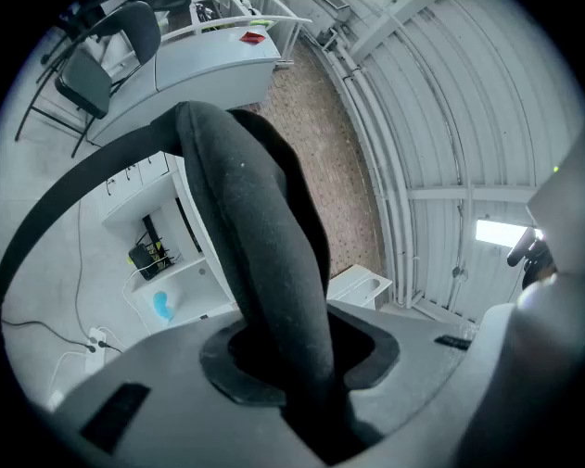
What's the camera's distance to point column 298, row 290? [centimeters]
Approximately 6.1 cm

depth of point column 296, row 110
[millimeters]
Approximately 1220 mm

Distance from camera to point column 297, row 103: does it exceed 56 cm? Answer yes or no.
Yes

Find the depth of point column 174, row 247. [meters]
Approximately 1.009 m

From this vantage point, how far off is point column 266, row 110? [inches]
Approximately 44.9 in

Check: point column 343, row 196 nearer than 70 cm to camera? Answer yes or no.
No

